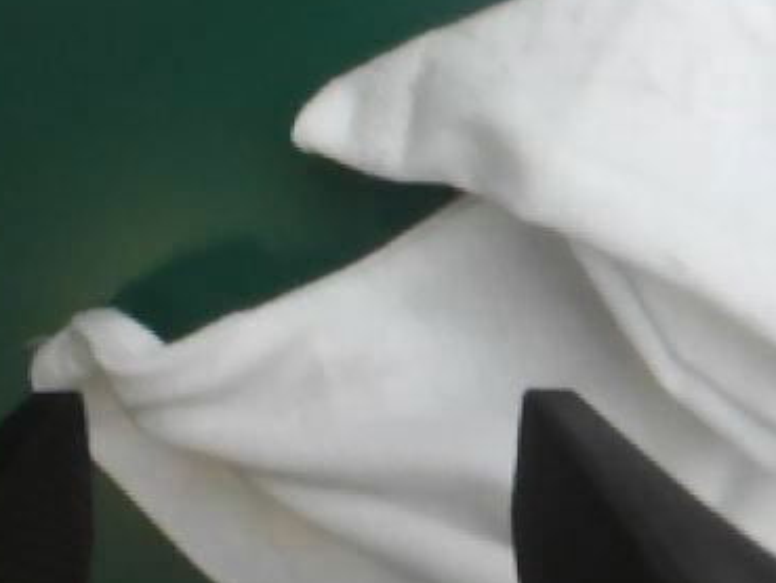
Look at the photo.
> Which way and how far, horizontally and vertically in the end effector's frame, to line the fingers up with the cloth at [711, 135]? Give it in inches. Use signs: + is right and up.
(2.3, 1.0)
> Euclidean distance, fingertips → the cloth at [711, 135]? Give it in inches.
3.0
